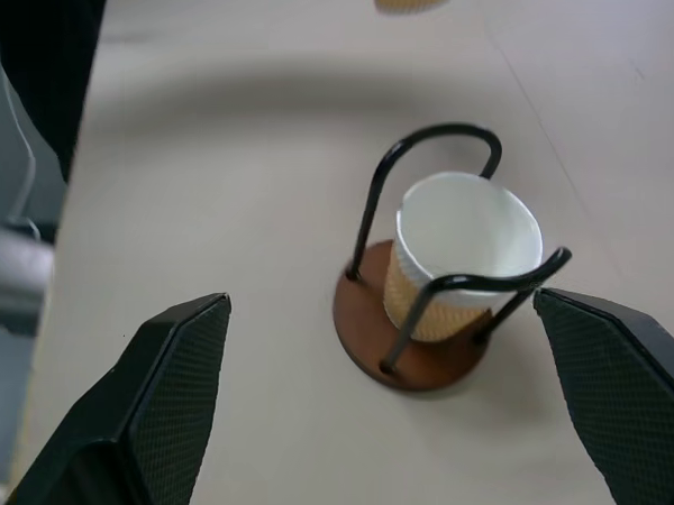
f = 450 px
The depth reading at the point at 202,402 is 3.3 inches.
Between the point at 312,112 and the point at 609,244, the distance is 10.0 inches.
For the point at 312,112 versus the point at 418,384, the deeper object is the point at 312,112.
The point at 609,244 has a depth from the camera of 13.4 inches.
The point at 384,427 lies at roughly 10.0 inches from the camera.
